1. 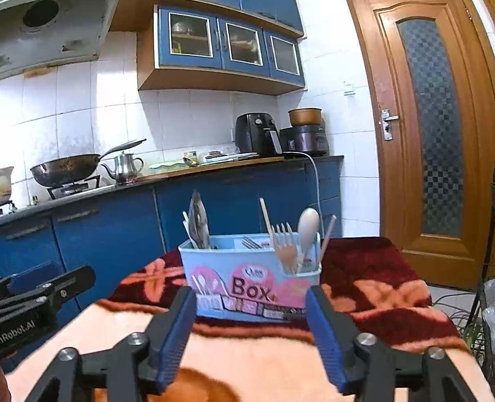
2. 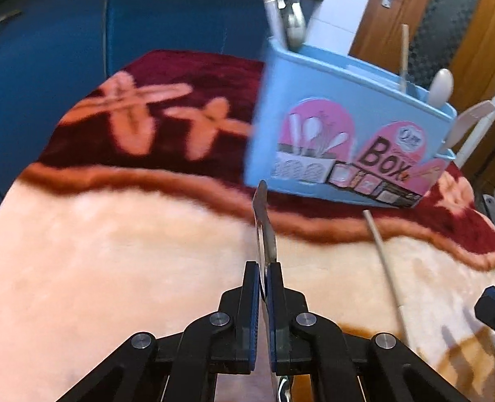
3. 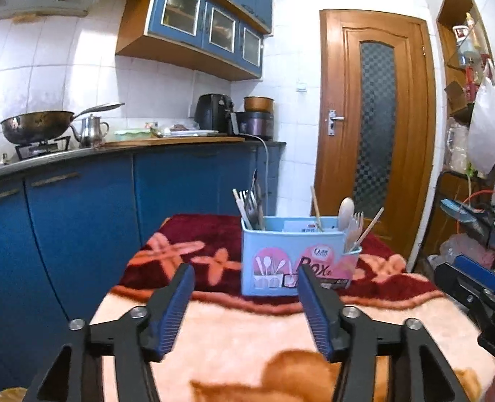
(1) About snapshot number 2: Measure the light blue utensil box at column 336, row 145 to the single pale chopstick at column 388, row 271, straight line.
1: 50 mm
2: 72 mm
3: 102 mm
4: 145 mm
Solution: 3
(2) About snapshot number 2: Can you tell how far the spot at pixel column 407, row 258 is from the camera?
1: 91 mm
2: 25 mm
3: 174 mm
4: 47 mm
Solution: 3
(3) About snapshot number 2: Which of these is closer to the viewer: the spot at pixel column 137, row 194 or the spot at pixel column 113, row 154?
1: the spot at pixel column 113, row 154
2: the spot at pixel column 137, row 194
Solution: 2
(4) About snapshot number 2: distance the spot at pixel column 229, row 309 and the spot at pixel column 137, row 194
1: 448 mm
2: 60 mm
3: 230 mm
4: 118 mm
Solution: 4
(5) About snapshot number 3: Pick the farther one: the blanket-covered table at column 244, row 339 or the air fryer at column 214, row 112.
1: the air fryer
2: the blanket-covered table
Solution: 1
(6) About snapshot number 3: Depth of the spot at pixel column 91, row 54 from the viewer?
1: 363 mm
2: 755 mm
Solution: 2
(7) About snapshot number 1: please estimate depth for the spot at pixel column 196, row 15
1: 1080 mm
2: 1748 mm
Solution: 1
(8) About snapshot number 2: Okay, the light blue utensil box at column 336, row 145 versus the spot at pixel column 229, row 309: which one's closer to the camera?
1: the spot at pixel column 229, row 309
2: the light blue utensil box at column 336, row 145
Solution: 1
